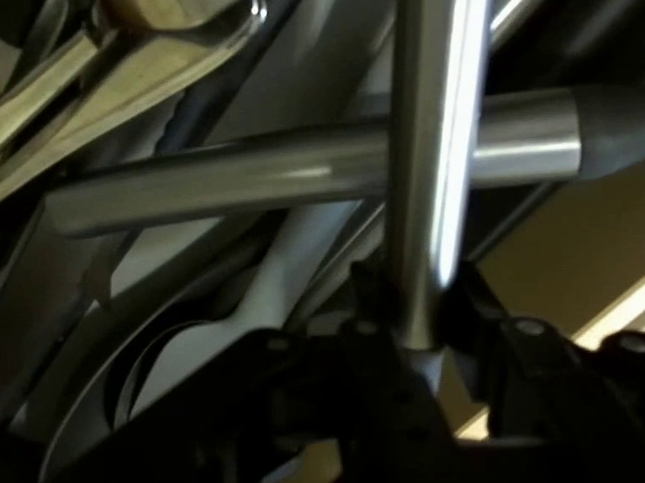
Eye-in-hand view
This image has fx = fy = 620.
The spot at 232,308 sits 25.4 cm from the camera.
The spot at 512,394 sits 11.8 cm from the camera.
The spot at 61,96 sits 18.6 cm from the camera.
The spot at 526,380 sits 10.8 cm from the camera.
